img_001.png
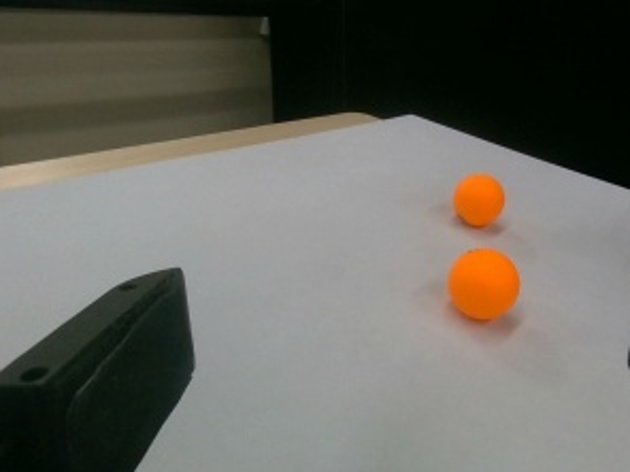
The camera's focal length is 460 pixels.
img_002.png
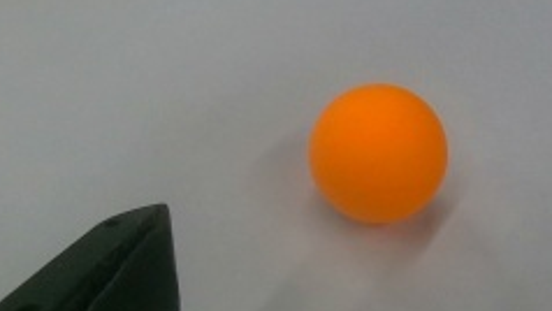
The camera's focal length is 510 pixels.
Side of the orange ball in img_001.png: right.
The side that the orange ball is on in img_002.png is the right.
